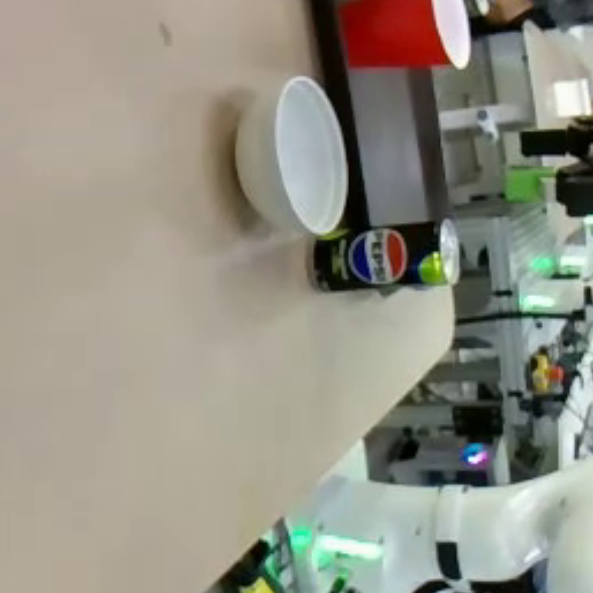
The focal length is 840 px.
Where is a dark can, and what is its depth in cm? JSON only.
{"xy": [409, 254], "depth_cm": 65.2}
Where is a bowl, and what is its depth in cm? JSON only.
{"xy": [275, 162], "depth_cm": 52.5}
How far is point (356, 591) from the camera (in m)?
1.000
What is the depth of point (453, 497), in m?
0.956
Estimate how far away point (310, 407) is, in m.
0.674
